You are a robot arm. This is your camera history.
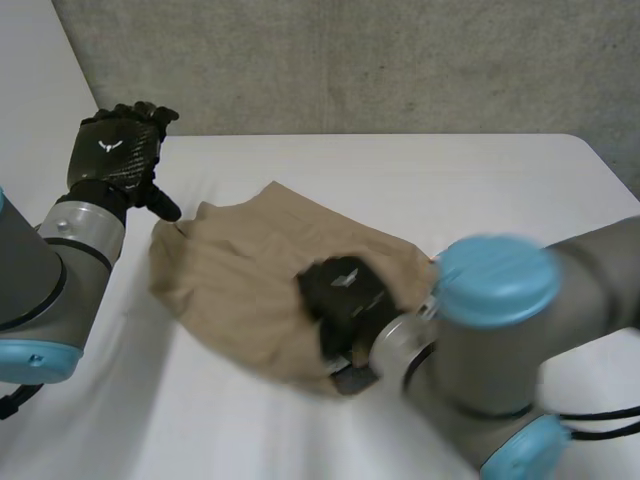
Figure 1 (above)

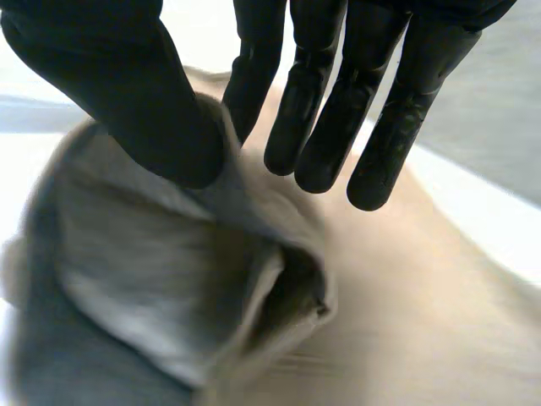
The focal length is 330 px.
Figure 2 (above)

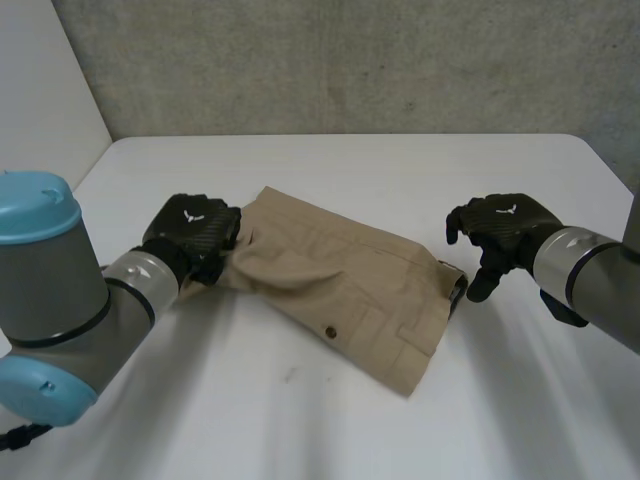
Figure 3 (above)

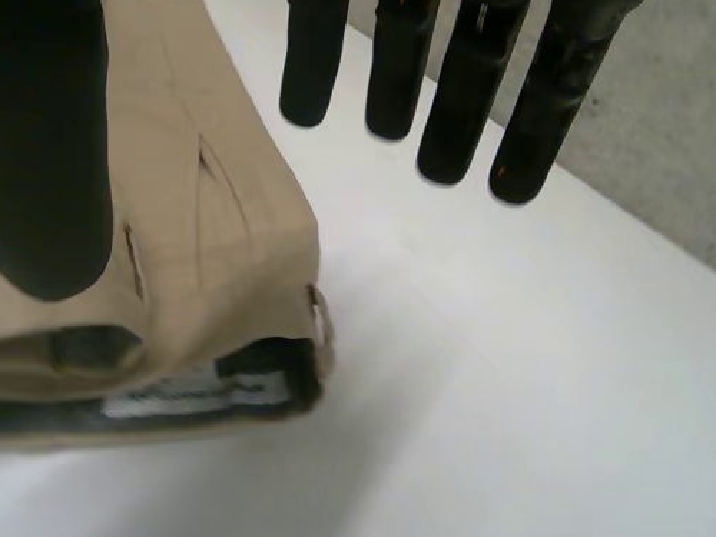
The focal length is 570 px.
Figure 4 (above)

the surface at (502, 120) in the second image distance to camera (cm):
59
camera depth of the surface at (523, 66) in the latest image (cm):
64
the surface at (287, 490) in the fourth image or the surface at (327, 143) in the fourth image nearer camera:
surface at (287, 490) in the fourth image
